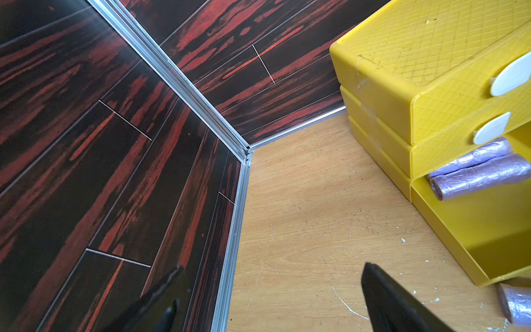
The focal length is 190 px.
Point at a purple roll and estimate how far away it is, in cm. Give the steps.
Pixel: (461, 182)
Endpoints: (478, 165), (484, 188)
Size in the image = √((484 − 478)² + (188 − 165)²) = 24 px
Actual size ≈ 3.3 cm
Distance = focal length × actual size / size in the image = 190 × 3.3 / 24 = 26.1 cm
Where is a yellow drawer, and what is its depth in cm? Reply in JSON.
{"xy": [417, 61], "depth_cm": 20.8}
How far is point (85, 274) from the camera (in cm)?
28.2
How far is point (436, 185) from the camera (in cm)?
30.2
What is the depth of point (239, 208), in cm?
57.2
